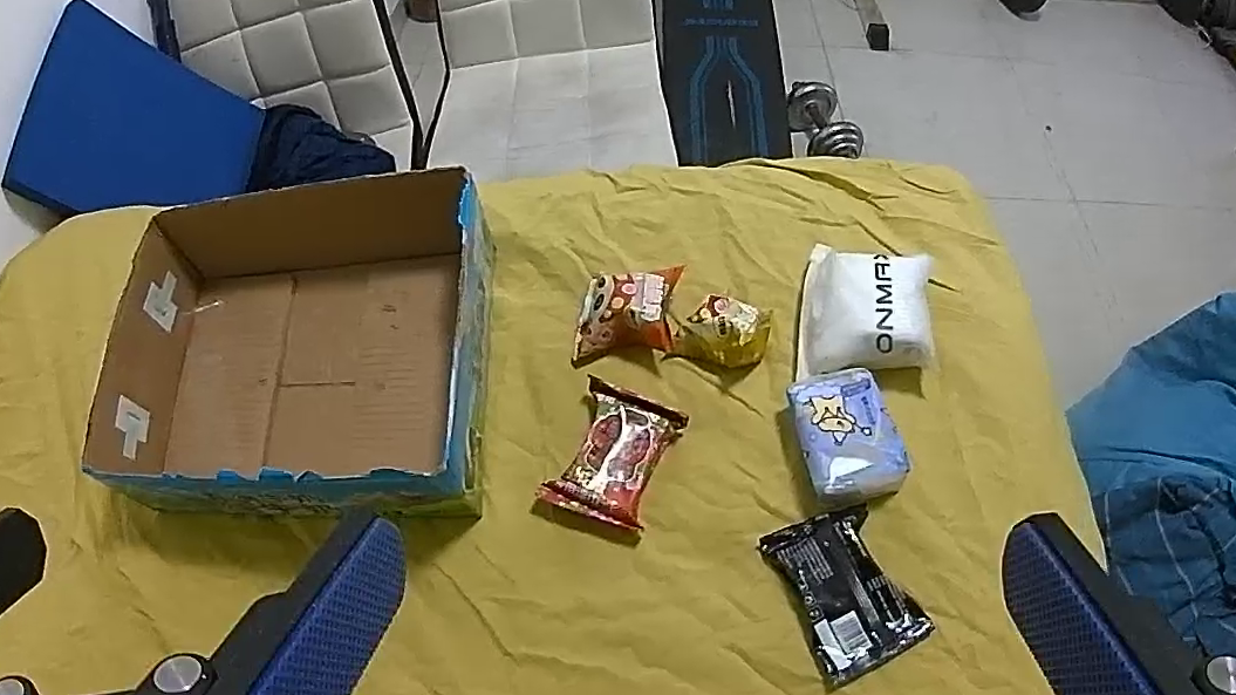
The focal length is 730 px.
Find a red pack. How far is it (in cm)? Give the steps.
Pixel: (614, 465)
Edges: (586, 519), (639, 395)
Span in the image = sqrt((639 - 586)^2 + (519 - 395)^2) = 135 px
Physical span: about 10.3 cm
Distance = focal length * physical span / span in the image = 730 * 10.3 / 135 = 55.7 cm
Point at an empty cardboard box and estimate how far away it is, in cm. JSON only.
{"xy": [465, 325], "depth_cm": 48.7}
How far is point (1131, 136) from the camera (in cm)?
184.5
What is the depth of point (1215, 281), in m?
1.57
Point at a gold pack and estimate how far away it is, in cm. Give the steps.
Pixel: (728, 329)
Edges: (680, 322), (768, 344)
Span in the image = sqrt((768 - 680)^2 + (344 - 322)^2) = 91 px
Physical span: about 7.2 cm
Distance = focal length * physical span / span in the image = 730 * 7.2 / 91 = 57.8 cm
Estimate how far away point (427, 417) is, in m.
0.56
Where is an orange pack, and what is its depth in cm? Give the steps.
Pixel: (625, 317)
Edges: (624, 273), (631, 347)
Span in the image = sqrt((631 - 624)^2 + (347 - 273)^2) = 74 px
Physical span: about 5.9 cm
Distance = focal length * physical span / span in the image = 730 * 5.9 / 74 = 58.2 cm
